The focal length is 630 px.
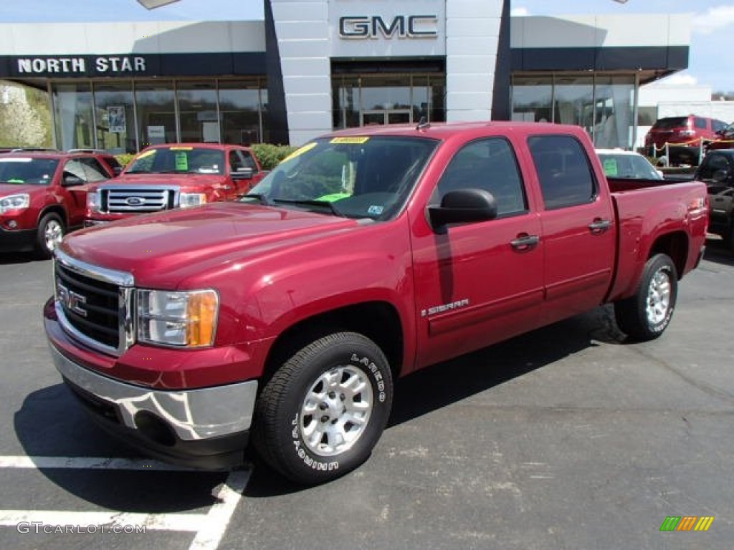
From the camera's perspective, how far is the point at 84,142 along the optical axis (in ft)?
81.8

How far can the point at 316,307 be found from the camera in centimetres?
318

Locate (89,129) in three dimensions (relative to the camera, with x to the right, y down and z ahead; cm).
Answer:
(-1086, -567, 2480)

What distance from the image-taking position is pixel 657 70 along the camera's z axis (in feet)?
75.5

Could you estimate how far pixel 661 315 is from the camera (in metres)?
5.99

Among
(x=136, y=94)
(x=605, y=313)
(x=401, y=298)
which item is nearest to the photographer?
(x=401, y=298)

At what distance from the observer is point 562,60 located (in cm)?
2219

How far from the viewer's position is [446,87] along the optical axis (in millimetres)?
21172

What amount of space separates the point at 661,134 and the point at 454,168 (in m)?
25.9

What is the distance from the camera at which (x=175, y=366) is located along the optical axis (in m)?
2.83

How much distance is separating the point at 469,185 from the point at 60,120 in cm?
2499

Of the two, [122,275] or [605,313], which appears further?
[605,313]

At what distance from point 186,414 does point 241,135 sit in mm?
22999

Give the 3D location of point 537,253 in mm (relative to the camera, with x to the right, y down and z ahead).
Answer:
(1181, -146, 4383)

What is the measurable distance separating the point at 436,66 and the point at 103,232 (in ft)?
64.7

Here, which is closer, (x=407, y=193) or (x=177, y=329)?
(x=177, y=329)

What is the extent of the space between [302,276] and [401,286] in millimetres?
675

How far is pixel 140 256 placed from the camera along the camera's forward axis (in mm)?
3078

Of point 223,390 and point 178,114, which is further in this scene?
point 178,114

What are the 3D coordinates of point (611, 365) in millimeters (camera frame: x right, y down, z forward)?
(2046, 758, 5301)

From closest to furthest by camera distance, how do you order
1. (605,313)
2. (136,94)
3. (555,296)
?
(555,296) → (605,313) → (136,94)

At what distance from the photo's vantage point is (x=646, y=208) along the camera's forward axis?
5.39 meters

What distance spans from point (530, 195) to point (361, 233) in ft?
5.08
